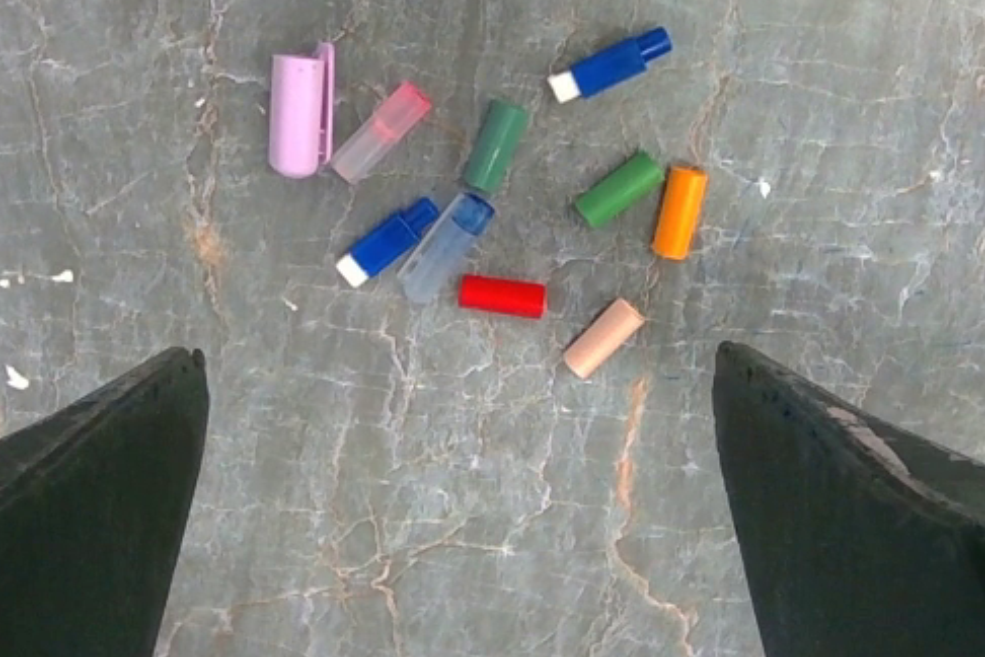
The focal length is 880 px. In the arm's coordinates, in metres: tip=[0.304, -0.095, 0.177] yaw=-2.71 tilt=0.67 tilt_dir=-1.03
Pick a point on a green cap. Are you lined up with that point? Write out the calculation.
Green cap: at (505, 120)
Where the gripper would land, going straight down: (502, 206)
Error right in the picture ≈ 0.002 m
Error up in the picture ≈ 0.031 m
Picture right, in the arm's axes = (cos(yaw), sin(yaw)) = (cos(-2.71), sin(-2.71)) = (-0.908, -0.418)
Picture up, in the arm's axes = (-sin(yaw), cos(yaw)) = (0.418, -0.908)
Move = error right × picture right + error up × picture up = 0.002 × (-0.908, -0.418) + 0.031 × (0.418, -0.908) = (0.011, -0.029) m
Target = tip + move = (0.304, -0.095) + (0.011, -0.029) = (0.315, -0.124) m
Distance to move = √(0.011² + (-0.029)²) = 0.031 m
Lined up (within 0.02 m)? 0.031 ≥ 0.02, so no
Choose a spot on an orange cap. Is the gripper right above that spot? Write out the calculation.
Orange cap: at (684, 195)
Where the gripper would land, going straight down: (502, 206)
Error right in the picture ≈ 0.062 m
Error up in the picture ≈ 0.006 m
Picture right, in the arm's axes = (cos(yaw), sin(yaw)) = (cos(-2.71), sin(-2.71)) = (-0.908, -0.418)
Picture up, in the arm's axes = (-sin(yaw), cos(yaw)) = (0.418, -0.908)
Move = error right × picture right + error up × picture up = 0.062 × (-0.908, -0.418) + 0.006 × (0.418, -0.908) = (-0.054, -0.031) m
Target = tip + move = (0.304, -0.095) + (-0.054, -0.031) = (0.250, -0.126) m
Distance to move = √((-0.054)² + (-0.031)²) = 0.062 m
Lined up (within 0.02 m)? 0.062 ≥ 0.02, so no
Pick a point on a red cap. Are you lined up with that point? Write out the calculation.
Red cap: at (505, 297)
Where the gripper would land, going straight down: (502, 206)
Error right in the picture ≈ 0.001 m
Error up in the picture ≈ -0.031 m
Picture right, in the arm's axes = (cos(yaw), sin(yaw)) = (cos(-2.71), sin(-2.71)) = (-0.908, -0.418)
Picture up, in the arm's axes = (-sin(yaw), cos(yaw)) = (0.418, -0.908)
Move = error right × picture right + error up × picture up = 0.001 × (-0.908, -0.418) + (-0.031) × (0.418, -0.908) = (-0.014, 0.028) m
Target = tip + move = (0.304, -0.095) + (-0.014, 0.028) = (0.290, -0.067) m
Distance to move = √((-0.014)² + 0.028²) = 0.031 m
Lined up (within 0.02 m)? 0.031 ≥ 0.02, so no
